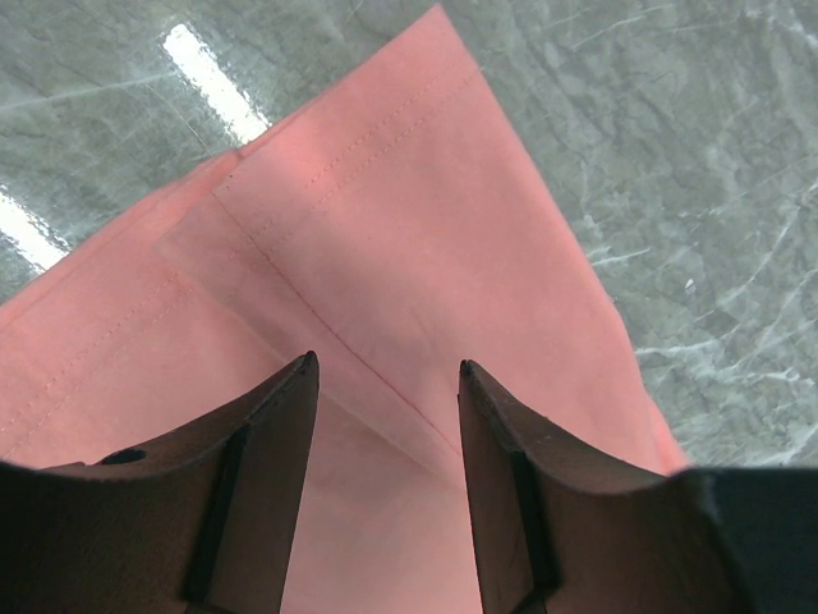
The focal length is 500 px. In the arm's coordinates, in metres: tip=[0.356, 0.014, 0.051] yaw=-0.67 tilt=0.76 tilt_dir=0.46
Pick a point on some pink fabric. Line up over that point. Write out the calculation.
Pink fabric: pixel (387, 236)
Spot straight below the gripper: (352, 338)
Offset right in the picture ≈ 0.013 m
Offset up in the picture ≈ 0.037 m
Picture right, in the arm's axes = (cos(yaw), sin(yaw)) = (cos(-0.67), sin(-0.67)) = (0.784, -0.621)
Picture up, in the arm's axes = (-sin(yaw), cos(yaw)) = (0.621, 0.784)
Move = offset right · picture right + offset up · picture up = 0.013 · (0.784, -0.621) + 0.037 · (0.621, 0.784) = (0.033, 0.021) m
Goal = tip + move = (0.356, 0.014) + (0.033, 0.021) = (0.389, 0.035) m
Length of the move = √(0.033² + 0.021²) = 0.039 m
Lined up already (within 0.02 m)? 0.039 ≥ 0.02, so no
